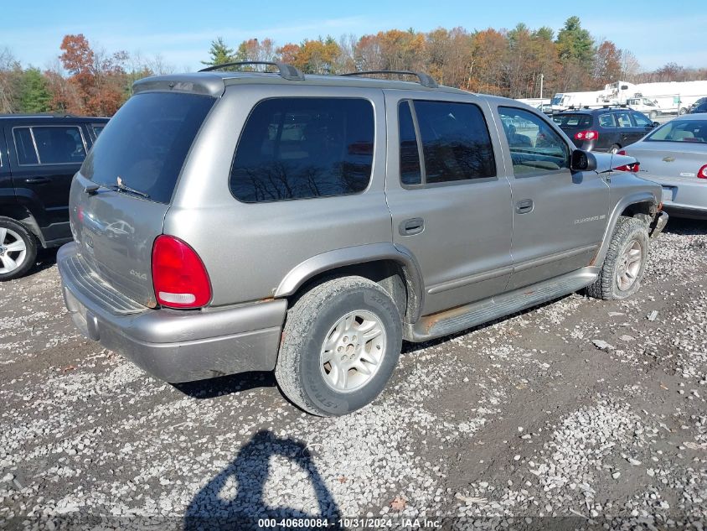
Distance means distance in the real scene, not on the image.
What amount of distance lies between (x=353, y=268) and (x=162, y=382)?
1.56 meters

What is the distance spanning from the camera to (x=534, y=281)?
428 centimetres

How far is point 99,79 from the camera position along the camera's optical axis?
51457mm

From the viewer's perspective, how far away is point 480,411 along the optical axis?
327 centimetres

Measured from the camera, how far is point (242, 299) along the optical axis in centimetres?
273

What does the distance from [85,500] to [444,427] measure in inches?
75.3

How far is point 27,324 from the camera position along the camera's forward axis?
4643 millimetres

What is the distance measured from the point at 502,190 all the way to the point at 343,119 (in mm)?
1342

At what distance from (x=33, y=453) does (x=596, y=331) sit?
412 centimetres

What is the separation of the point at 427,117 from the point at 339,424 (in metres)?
2.01

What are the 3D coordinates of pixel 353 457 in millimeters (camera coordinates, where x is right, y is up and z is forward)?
(2, -1029, 2844)

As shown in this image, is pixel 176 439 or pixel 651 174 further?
pixel 651 174

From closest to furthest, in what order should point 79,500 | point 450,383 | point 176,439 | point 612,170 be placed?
point 79,500 → point 176,439 → point 450,383 → point 612,170

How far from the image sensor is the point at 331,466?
2768mm

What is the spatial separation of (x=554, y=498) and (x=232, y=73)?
9.03 ft

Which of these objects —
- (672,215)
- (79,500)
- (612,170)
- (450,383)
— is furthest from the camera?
(672,215)

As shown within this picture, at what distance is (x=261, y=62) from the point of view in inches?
125

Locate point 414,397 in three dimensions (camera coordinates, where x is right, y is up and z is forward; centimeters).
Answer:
(39, -85, 344)

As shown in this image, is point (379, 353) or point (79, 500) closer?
point (79, 500)

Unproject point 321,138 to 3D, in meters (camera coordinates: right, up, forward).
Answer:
(-0.18, 0.71, 2.98)

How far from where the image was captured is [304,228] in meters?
2.80

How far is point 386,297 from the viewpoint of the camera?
3.19 m

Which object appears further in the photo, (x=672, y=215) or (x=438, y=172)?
(x=672, y=215)
